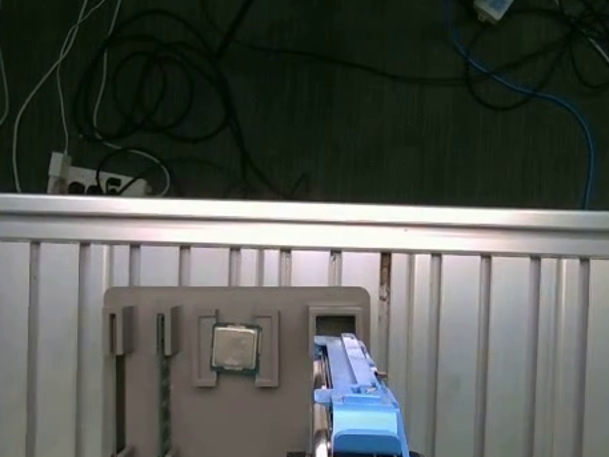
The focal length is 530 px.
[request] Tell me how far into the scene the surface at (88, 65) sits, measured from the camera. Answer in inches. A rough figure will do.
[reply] 52 in.
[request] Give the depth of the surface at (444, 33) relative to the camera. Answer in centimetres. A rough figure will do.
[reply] 129 cm.
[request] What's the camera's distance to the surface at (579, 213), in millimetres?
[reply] 413 mm.
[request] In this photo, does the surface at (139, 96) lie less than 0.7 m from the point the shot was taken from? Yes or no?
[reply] No.
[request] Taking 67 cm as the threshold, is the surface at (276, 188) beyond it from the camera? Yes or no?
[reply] Yes.
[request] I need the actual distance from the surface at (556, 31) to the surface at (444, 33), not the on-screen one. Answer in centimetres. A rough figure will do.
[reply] 27 cm.
